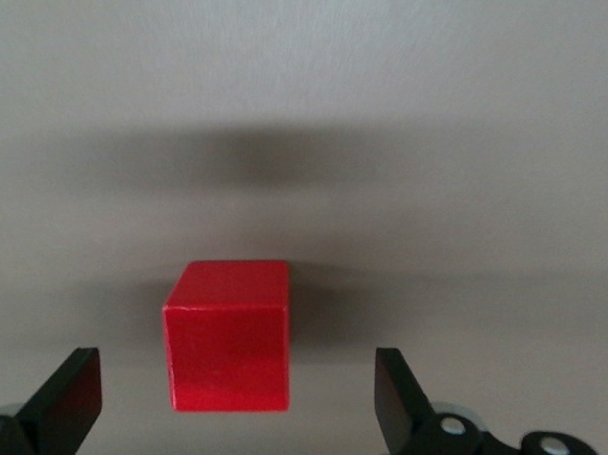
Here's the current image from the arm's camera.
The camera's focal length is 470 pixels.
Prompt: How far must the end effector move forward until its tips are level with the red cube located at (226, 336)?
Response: 11 mm.

